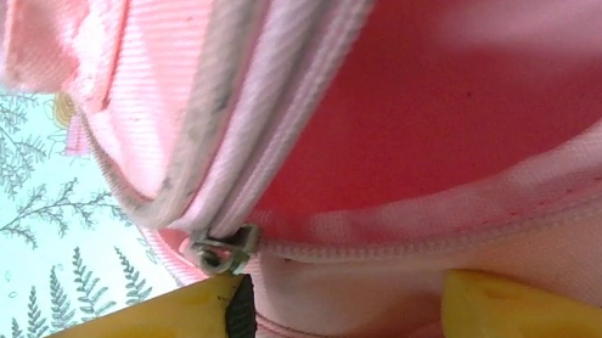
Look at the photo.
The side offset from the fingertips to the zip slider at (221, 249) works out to 2.2 cm to the left.
